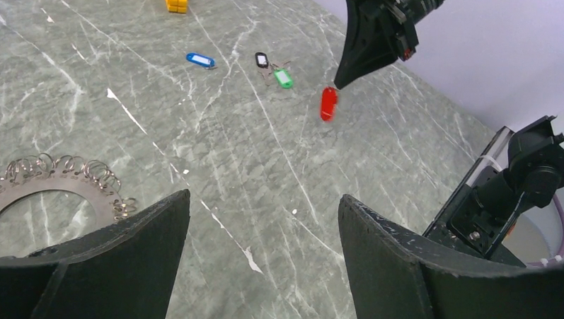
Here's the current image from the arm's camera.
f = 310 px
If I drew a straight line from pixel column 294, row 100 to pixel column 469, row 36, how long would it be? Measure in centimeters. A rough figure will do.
43 cm

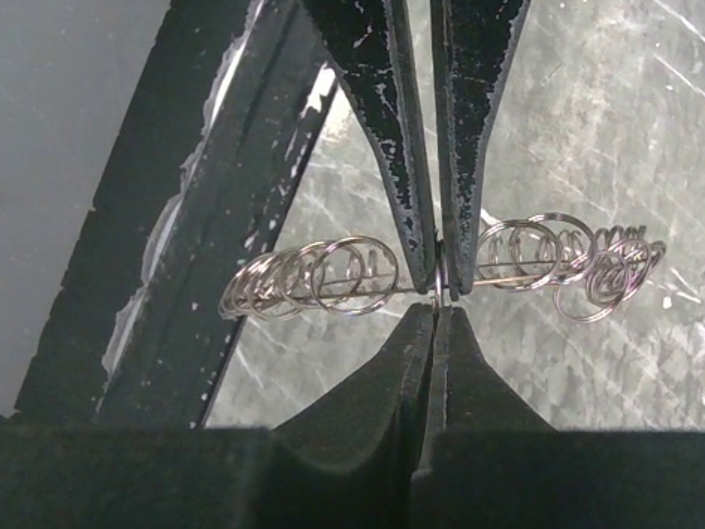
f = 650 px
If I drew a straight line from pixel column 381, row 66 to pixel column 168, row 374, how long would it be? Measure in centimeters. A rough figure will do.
38 cm

